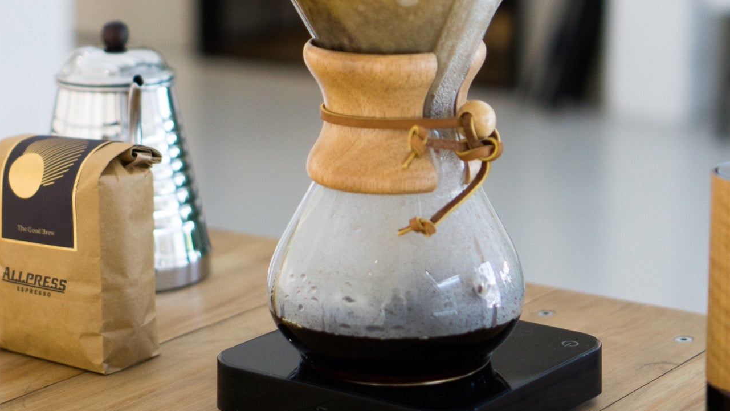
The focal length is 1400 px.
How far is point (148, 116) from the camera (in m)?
1.221
